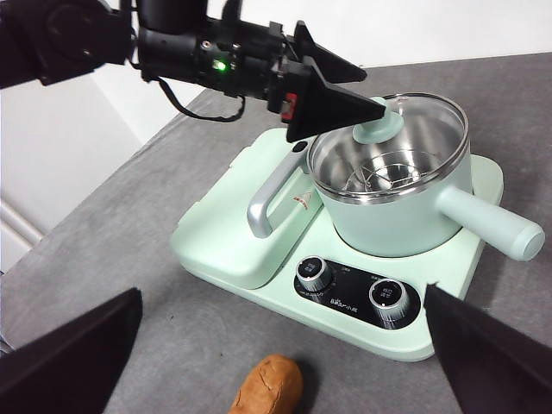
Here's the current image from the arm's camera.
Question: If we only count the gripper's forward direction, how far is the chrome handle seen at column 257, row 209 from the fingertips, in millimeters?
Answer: 299 millimeters.

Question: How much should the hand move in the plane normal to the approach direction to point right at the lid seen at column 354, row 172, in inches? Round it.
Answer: The gripper should go 3 inches to the right and 2 inches down.

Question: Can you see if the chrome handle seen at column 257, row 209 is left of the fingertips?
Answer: yes

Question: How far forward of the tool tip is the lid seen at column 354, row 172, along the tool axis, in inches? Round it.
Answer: That'd be 13 inches.

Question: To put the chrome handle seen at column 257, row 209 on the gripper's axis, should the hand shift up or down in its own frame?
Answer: You'd move down.

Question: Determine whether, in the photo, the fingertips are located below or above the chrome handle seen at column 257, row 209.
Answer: In the photo, the fingertips are below the chrome handle seen at column 257, row 209.

